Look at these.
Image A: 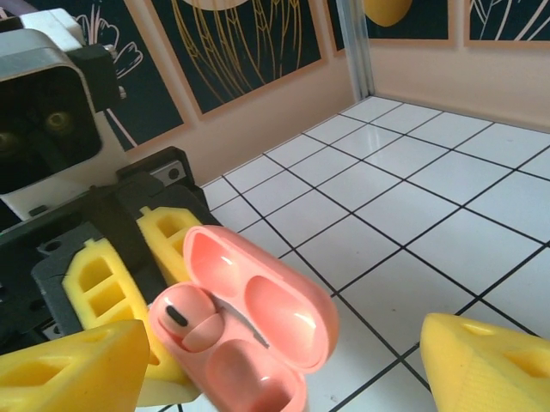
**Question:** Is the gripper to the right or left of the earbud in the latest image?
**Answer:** right

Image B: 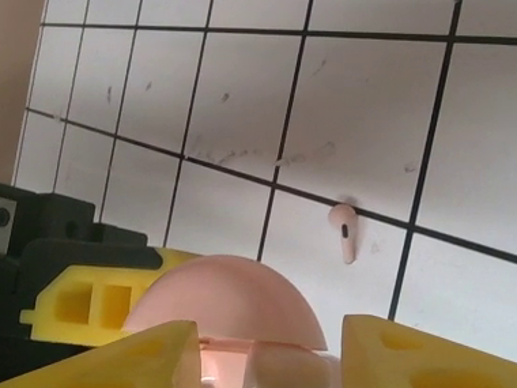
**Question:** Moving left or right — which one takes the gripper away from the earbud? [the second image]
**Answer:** left

